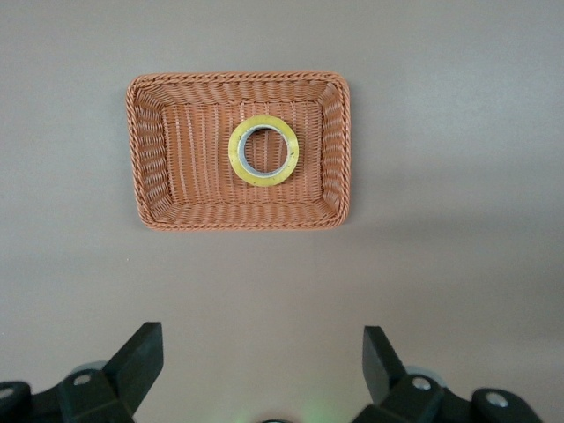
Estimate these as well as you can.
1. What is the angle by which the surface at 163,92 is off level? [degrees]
64
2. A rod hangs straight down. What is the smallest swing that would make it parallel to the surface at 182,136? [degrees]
89
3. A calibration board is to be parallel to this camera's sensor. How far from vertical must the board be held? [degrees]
80
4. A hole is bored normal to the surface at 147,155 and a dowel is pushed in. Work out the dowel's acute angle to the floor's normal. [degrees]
69
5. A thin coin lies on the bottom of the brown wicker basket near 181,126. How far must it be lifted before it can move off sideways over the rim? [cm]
6
